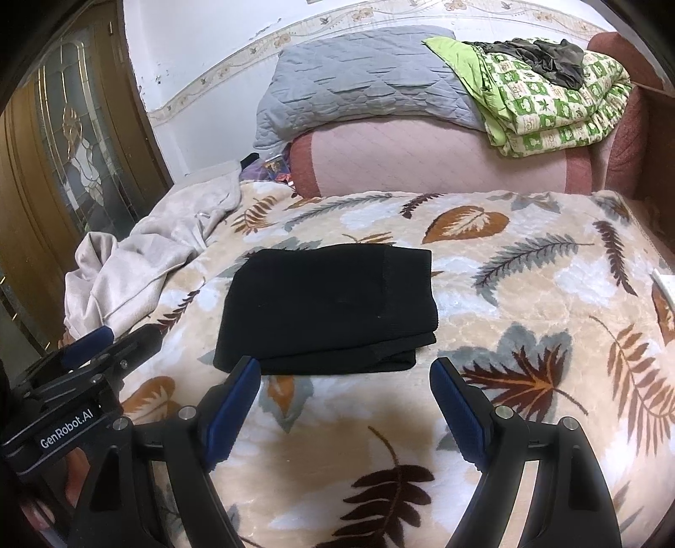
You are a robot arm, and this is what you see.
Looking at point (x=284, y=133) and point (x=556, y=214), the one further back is point (x=284, y=133).
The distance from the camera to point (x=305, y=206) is 57.5 cm.
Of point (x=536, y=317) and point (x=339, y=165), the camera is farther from point (x=339, y=165).
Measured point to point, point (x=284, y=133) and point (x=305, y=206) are 24.4 cm apart.
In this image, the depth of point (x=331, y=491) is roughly 15.3 cm.
